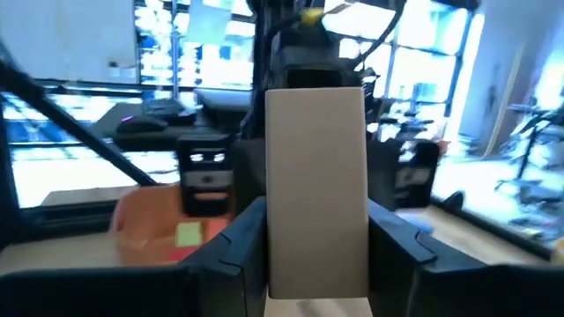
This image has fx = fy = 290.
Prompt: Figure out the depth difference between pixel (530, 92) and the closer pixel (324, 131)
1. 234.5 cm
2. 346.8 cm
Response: 2. 346.8 cm

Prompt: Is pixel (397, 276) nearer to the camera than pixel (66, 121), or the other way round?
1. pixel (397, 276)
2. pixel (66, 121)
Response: 1. pixel (397, 276)

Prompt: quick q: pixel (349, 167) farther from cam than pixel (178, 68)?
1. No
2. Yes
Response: 1. No

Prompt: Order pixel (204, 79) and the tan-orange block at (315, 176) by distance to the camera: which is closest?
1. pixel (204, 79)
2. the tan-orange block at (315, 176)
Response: 2. the tan-orange block at (315, 176)

